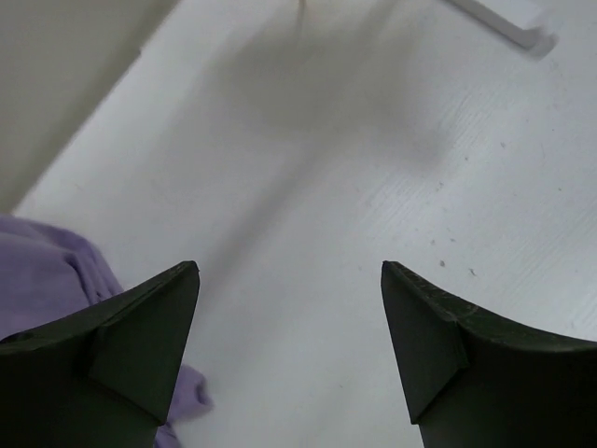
The z-distance from the camera to the purple shirt at [47, 271] is 35.0 cm.
In camera coordinates, pixel [212, 411] has a depth of 38.7 cm.
For pixel [154, 269] versus pixel [451, 244], the deeper object is pixel [154, 269].
Taking pixel [383, 283] as the reference, pixel [224, 343] is farther away by 25.4 cm.
